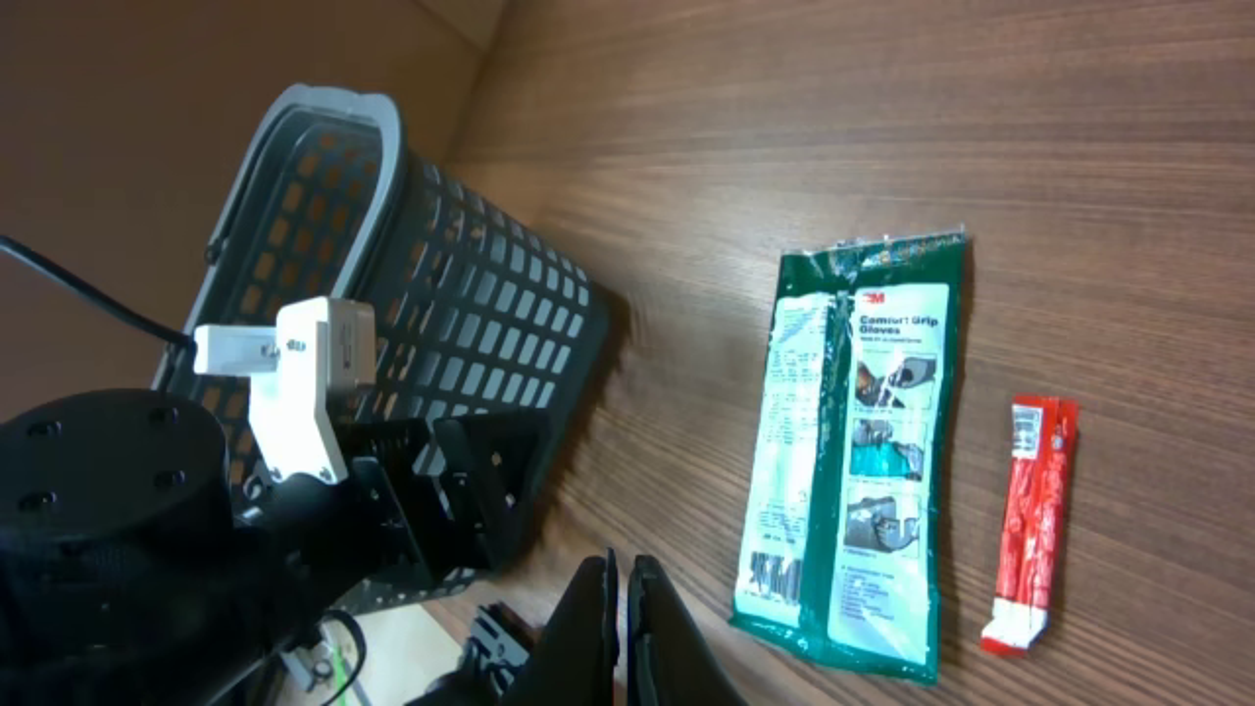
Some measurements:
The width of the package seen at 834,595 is 12.3 cm.
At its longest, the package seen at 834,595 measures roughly 29.5 cm.
